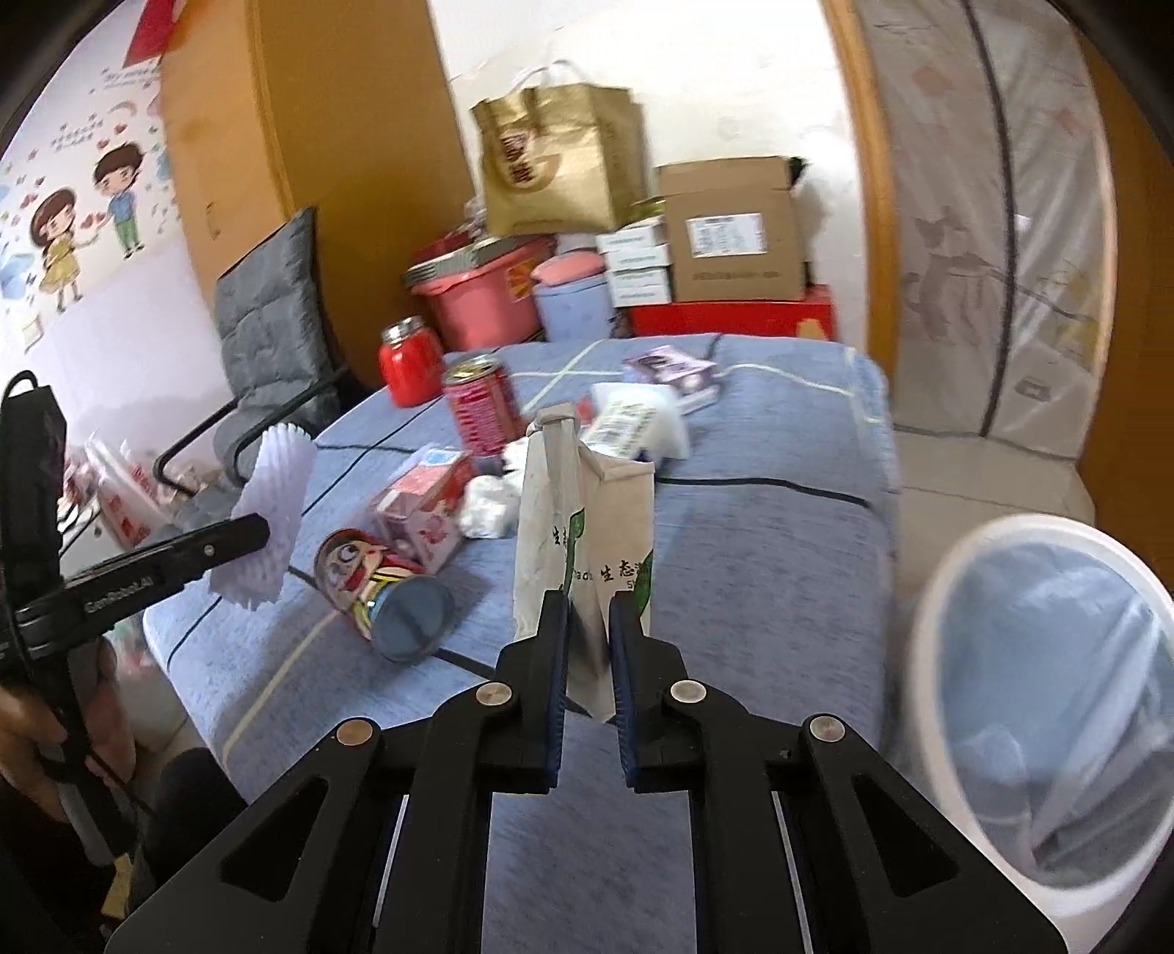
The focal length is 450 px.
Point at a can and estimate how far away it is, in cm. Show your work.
Pixel: (478, 389)
Endpoints: (453, 416), (514, 394)
Size in pixels = sqrt((514 - 453)^2 + (416 - 394)^2) = 65 px
True size: about 4.6 cm
Depth = focal length * true size / size in pixels = 450 * 4.6 / 65 = 31.8 cm
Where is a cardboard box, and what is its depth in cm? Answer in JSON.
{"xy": [731, 223], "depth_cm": 64.7}
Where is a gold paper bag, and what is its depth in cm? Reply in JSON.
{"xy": [560, 150], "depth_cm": 63.5}
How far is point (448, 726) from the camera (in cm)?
6.8
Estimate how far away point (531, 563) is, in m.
0.143
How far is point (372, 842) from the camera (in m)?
0.050
